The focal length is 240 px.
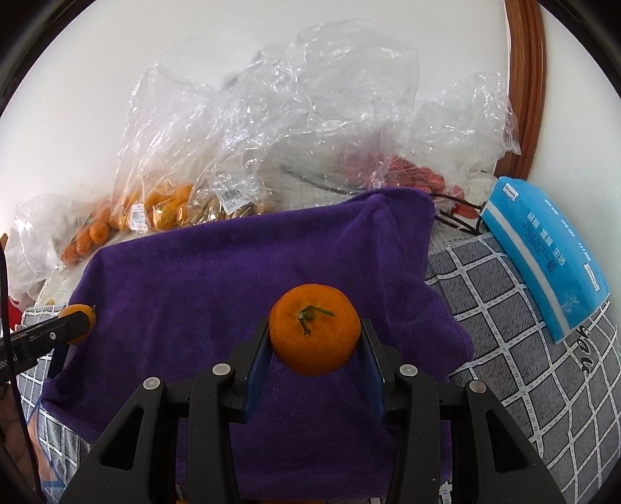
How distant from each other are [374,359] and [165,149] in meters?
0.322

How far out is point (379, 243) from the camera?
173mm

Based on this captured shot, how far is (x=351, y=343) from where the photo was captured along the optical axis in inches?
3.82

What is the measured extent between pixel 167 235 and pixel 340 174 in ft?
0.606

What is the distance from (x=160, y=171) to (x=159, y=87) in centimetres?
11.4

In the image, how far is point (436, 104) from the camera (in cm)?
25.0

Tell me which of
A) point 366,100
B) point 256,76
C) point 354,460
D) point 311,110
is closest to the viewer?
point 354,460

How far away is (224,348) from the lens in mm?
155

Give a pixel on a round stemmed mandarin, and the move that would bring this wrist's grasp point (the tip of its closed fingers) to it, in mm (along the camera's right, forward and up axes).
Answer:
(314, 330), offset (-1, -35, 10)

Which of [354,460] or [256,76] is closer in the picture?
[354,460]

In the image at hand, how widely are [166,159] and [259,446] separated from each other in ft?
1.048

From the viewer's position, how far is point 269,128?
0.195 metres

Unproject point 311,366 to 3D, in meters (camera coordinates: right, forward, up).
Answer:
(-0.002, 0.092, -0.042)

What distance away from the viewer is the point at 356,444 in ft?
0.345

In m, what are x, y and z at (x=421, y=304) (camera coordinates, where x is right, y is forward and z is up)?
(0.062, 0.127, -0.024)

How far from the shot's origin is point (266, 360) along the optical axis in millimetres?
93

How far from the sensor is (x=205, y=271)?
0.680ft

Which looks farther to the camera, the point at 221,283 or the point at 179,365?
the point at 221,283
